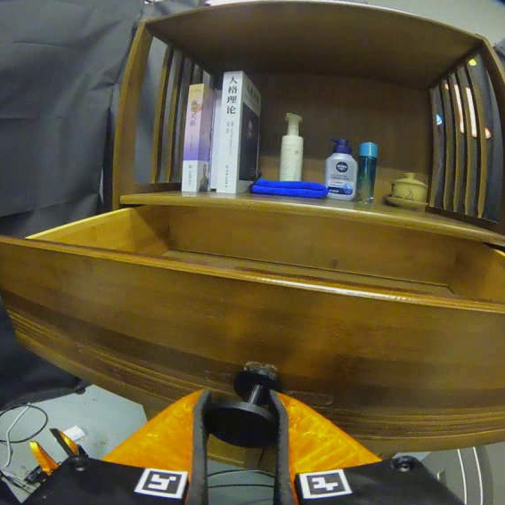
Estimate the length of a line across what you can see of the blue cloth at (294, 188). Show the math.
Actual size: about 13.6 cm
Edge pixels: (251, 186), (328, 191)
Size in pixels = sqrt((328 - 251)^2 + (191 - 186)^2) = 77 px
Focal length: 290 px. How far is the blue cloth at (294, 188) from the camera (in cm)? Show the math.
Distance = focal length * actual size / size in pixels = 290 * 13.6 / 77 = 51.2 cm
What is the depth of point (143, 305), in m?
0.15
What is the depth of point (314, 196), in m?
0.48
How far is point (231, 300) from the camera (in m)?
0.13
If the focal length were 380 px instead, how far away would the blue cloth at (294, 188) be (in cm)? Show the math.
Distance = focal length * actual size / size in pixels = 380 * 13.6 / 77 = 67.1 cm
